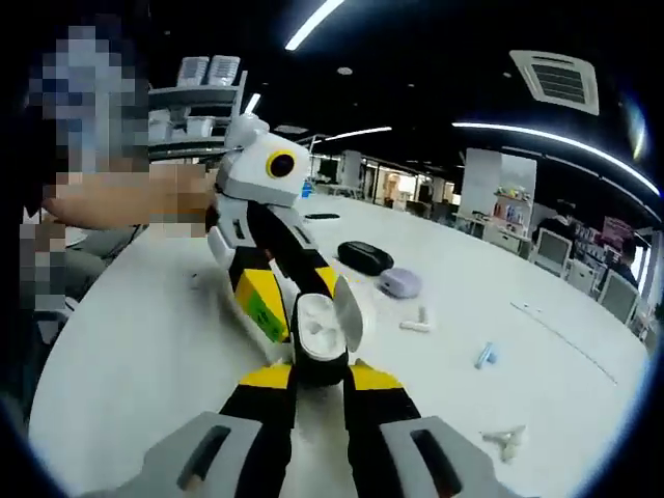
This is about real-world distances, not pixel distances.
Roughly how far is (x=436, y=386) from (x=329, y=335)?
9.1 cm

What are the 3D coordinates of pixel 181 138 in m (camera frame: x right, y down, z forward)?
(-1.307, -1.144, 1.454)

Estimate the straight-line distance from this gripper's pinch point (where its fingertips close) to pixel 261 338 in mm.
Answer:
67

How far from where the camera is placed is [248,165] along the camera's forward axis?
15.9 cm

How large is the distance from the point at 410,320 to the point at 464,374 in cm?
8.2

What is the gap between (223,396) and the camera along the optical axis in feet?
0.339

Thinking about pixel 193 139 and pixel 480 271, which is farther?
pixel 193 139

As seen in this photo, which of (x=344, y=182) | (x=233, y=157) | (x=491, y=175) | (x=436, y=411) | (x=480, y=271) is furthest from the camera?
(x=344, y=182)

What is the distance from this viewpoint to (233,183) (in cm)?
16.1

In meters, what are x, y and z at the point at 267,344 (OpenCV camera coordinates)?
(-0.043, 0.062, 0.154)

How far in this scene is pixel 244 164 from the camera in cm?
15.6

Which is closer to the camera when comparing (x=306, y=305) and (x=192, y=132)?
(x=306, y=305)

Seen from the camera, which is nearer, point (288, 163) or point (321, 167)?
point (288, 163)

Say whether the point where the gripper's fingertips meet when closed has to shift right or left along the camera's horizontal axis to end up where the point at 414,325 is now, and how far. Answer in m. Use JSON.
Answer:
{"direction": "right", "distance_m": 0.075}

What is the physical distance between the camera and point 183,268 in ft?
0.816

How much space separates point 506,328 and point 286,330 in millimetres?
257

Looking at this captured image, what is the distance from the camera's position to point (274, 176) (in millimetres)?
177

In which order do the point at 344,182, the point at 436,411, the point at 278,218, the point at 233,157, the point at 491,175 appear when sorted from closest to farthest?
1. the point at 436,411
2. the point at 233,157
3. the point at 278,218
4. the point at 491,175
5. the point at 344,182

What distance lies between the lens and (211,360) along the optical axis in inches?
5.03

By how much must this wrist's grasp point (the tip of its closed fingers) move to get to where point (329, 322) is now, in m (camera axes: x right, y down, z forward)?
(-0.008, -0.020, 0.001)

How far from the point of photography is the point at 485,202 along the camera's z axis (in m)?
3.663

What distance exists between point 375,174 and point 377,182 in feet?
0.672

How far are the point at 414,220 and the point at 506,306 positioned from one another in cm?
73.0

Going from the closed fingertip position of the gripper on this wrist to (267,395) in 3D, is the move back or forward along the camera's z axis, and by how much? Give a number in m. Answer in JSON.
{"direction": "back", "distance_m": 0.056}

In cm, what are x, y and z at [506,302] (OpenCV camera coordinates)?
(28.7, 6.2, 25.0)

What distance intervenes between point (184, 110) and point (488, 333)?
12.849 feet

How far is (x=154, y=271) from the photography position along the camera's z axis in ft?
0.745
